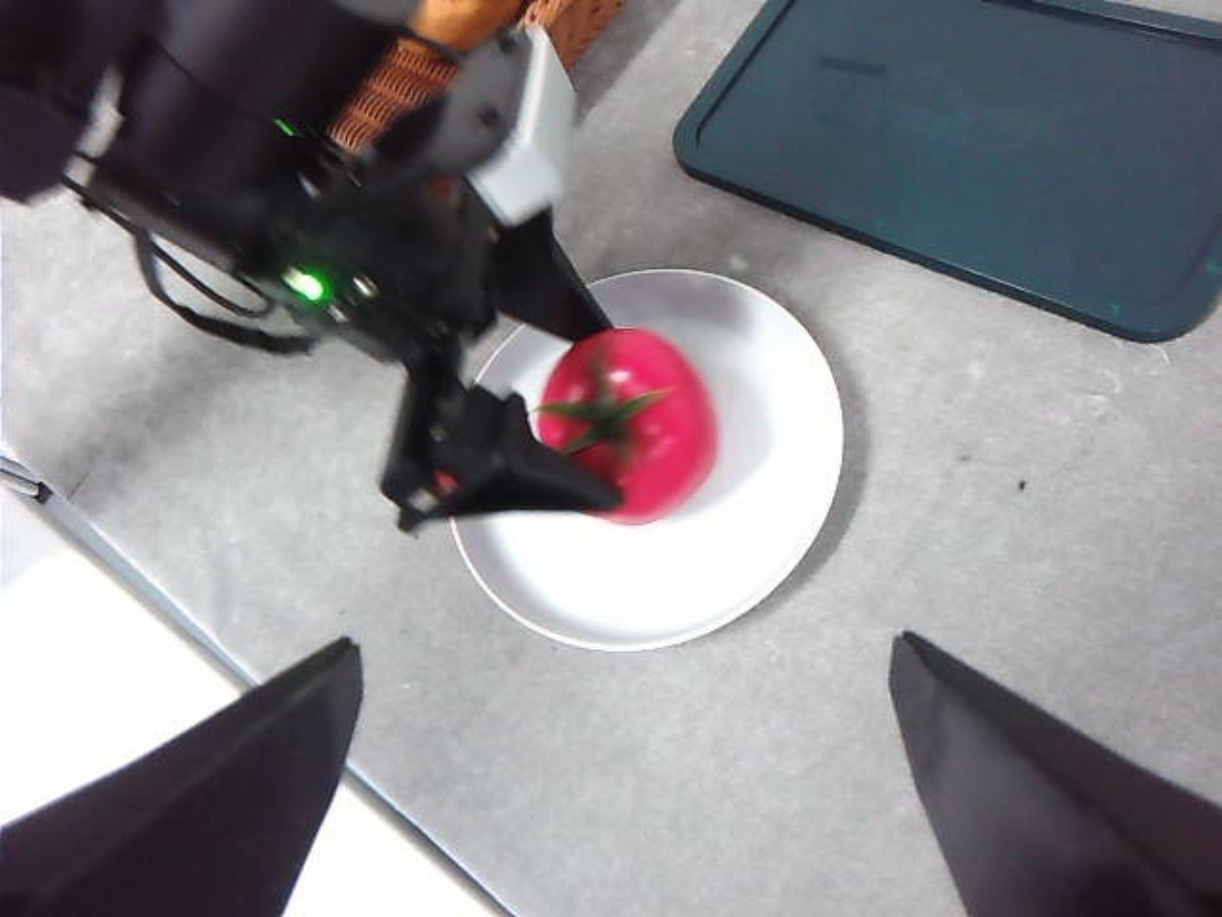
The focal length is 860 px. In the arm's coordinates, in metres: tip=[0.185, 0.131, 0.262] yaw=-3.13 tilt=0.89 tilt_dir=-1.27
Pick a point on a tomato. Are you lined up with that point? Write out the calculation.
Tomato: pixel (625, 405)
Spot straight below the gripper: (832, 813)
Error right in the image ≈ -0.059 m
Error up in the image ≈ 0.147 m
Image right, in the arm's axes = (cos(yaw), sin(yaw)) = (cos(-3.13), sin(-3.13)) = (-1.000, -0.012)
Image up, in the arm's axes = (-sin(yaw), cos(yaw)) = (0.012, -1.000)
Move = error right · image right + error up · image up = -0.059 · (-1.000, -0.012) + 0.147 · (0.012, -1.000) = (0.061, -0.146) m
New position = tip + move = (0.185, 0.131) + (0.061, -0.146) = (0.246, -0.015) m
Length of the move = √(0.061² + (-0.146)²) = 0.158 m
Lined up (within 0.02 m)? 0.158 ≥ 0.02, so no
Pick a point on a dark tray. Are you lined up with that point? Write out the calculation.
Dark tray: pixel (1024, 148)
Spot straight below the gripper: (832, 813)
Error right in the image ≈ 0.118 m
Error up in the image ≈ 0.286 m
Image right, in the arm's axes = (cos(yaw), sin(yaw)) = (cos(-3.13), sin(-3.13)) = (-1.000, -0.012)
Image up, in the arm's axes = (-sin(yaw), cos(yaw)) = (0.012, -1.000)
Move = error right · image right + error up · image up = 0.118 · (-1.000, -0.012) + 0.286 · (0.012, -1.000) = (-0.115, -0.287) m
New position = tip + move = (0.185, 0.131) + (-0.115, -0.287) = (0.070, -0.156) m
Length of the move = √((-0.115)² + (-0.287)²) = 0.309 m
Lined up (within 0.02 m)? 0.309 ≥ 0.02, so no
